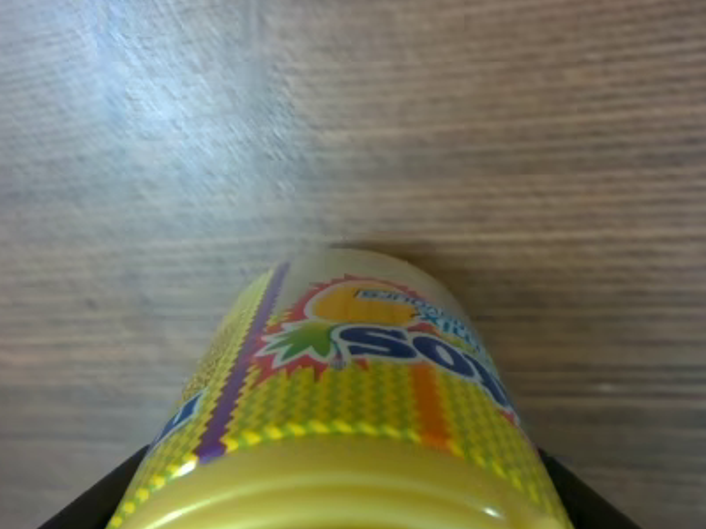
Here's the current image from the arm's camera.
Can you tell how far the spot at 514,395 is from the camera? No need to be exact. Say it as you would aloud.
thirteen centimetres
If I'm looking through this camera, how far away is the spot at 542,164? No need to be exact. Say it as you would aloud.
twelve centimetres
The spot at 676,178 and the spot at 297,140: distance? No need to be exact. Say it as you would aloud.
eight centimetres
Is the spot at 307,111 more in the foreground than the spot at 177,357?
yes
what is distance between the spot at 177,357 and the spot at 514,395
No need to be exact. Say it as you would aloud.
eight centimetres
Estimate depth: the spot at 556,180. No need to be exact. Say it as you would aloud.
twelve centimetres
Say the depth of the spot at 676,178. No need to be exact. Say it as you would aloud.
eleven centimetres
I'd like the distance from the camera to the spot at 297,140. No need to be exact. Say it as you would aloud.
thirteen centimetres
